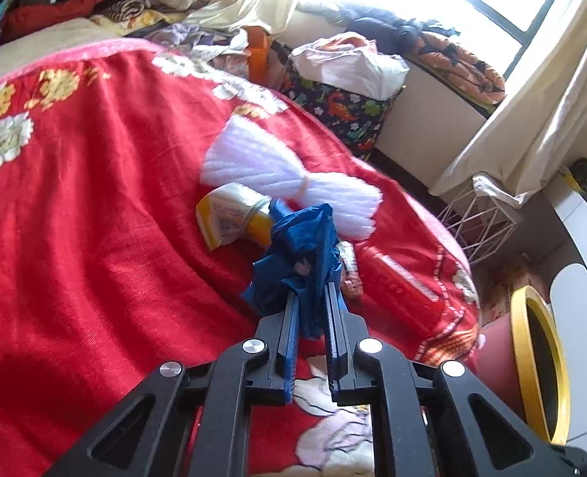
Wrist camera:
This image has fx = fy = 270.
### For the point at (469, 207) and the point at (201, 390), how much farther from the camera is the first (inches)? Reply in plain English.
The point at (469, 207) sits 40.4 inches further back.

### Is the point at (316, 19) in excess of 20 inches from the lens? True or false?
True

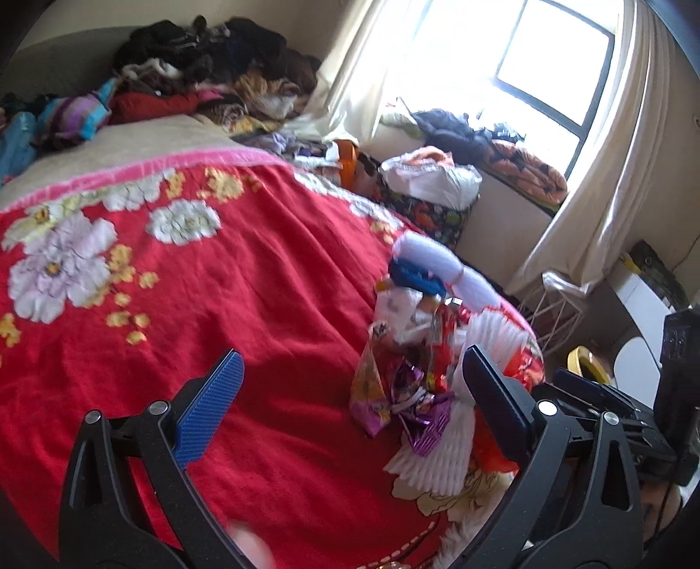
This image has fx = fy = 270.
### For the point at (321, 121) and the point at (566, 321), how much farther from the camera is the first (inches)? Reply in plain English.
The point at (321, 121) sits 16.8 inches further back.

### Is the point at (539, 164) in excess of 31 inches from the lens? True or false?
True

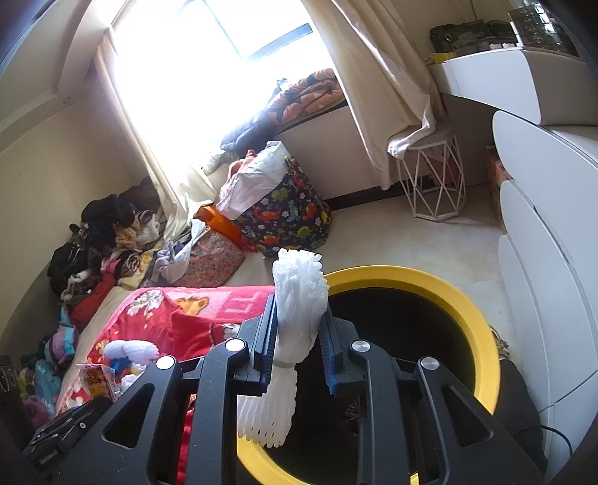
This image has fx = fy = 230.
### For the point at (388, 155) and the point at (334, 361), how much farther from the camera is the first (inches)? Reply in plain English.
The point at (388, 155) sits 37.9 inches further back.

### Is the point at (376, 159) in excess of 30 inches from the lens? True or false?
True

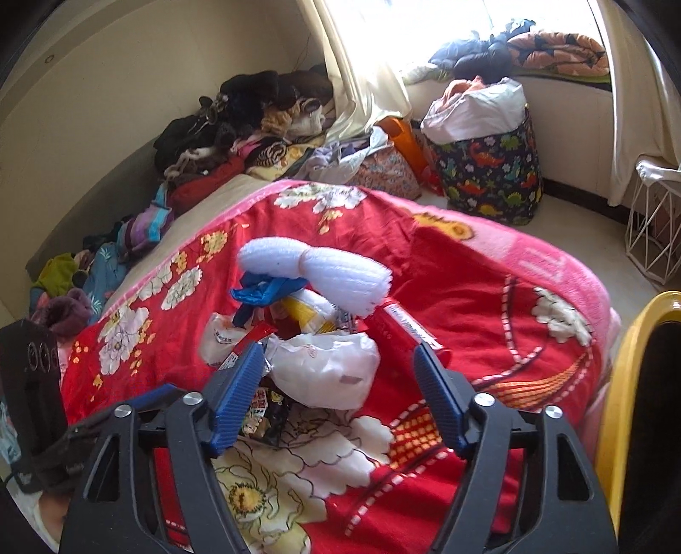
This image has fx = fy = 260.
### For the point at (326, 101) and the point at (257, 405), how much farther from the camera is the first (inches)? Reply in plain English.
The point at (326, 101) sits 49.3 inches further back.

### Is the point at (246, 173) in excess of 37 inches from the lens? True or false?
True

